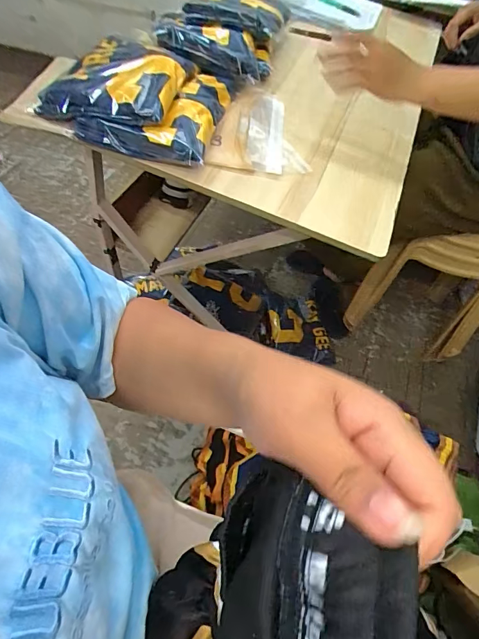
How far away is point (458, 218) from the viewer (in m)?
0.791

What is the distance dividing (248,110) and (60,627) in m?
0.722

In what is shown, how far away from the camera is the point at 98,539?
225 mm

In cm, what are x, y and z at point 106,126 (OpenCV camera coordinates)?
(-18.8, -27.3, 56.7)

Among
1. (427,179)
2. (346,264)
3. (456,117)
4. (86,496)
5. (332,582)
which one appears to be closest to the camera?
(332,582)

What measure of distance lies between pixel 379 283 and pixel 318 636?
1.030m

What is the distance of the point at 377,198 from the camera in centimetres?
65.1

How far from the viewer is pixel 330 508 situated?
15.7cm

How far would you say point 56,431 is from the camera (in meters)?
0.219

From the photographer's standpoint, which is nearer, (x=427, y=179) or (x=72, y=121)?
(x=72, y=121)

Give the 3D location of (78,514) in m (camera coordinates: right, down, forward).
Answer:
(-0.085, 0.103, 0.212)

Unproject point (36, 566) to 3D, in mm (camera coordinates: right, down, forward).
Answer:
(-97, 118, 191)

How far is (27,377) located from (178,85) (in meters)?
0.541

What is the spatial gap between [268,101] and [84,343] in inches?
24.60

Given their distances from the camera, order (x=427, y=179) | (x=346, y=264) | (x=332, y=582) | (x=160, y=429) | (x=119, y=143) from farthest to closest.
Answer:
(x=346, y=264) > (x=160, y=429) > (x=427, y=179) > (x=119, y=143) > (x=332, y=582)

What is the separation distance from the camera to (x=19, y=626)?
182mm

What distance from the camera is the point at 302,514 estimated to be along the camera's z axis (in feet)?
0.513

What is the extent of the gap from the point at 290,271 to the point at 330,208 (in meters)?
0.738

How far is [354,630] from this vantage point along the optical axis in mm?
134

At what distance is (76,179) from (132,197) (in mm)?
765

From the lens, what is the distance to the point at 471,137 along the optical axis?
67.5 centimetres

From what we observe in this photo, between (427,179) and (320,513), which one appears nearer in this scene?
(320,513)

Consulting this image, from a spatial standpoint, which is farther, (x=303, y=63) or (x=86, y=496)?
(x=303, y=63)
